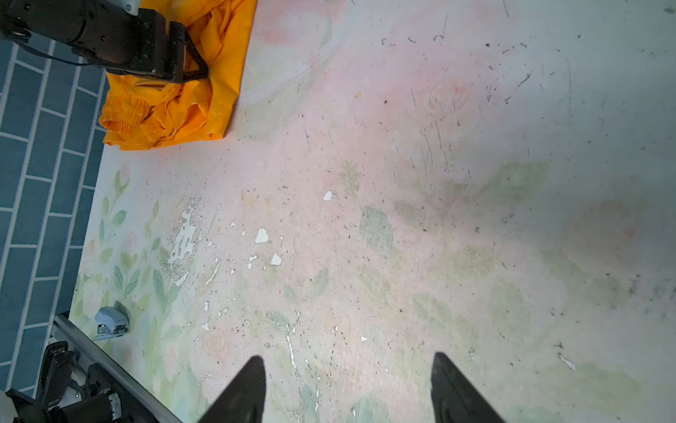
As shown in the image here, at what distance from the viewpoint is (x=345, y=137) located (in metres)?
0.279

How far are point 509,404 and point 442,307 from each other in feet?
0.242

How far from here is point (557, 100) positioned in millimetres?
196

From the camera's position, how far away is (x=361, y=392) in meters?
0.238

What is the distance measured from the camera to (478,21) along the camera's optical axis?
0.754ft

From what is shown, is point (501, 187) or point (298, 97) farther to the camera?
point (298, 97)

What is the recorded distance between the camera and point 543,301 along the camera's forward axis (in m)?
0.184

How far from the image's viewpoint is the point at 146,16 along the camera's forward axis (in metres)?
0.304

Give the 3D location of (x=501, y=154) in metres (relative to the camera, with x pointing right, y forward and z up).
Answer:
(0.131, 0.208, 0.042)

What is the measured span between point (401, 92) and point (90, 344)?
65.4 cm

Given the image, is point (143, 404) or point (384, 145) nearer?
point (384, 145)

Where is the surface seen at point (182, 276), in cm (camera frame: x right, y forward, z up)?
(-22.3, 38.2, -8.8)

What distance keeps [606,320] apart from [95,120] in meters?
0.847

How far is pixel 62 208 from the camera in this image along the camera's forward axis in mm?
553

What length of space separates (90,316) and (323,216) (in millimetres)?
531

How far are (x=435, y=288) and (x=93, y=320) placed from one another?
61.3 centimetres

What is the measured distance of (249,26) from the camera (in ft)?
1.225

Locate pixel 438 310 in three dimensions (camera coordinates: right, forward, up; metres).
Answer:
(0.084, 0.216, -0.077)

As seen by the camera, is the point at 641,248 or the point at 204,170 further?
the point at 204,170

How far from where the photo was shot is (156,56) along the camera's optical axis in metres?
0.311

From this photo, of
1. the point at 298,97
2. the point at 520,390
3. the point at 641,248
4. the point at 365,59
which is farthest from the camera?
the point at 298,97

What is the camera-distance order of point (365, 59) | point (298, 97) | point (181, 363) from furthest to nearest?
point (181, 363) → point (298, 97) → point (365, 59)

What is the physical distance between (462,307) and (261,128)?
11.52 inches
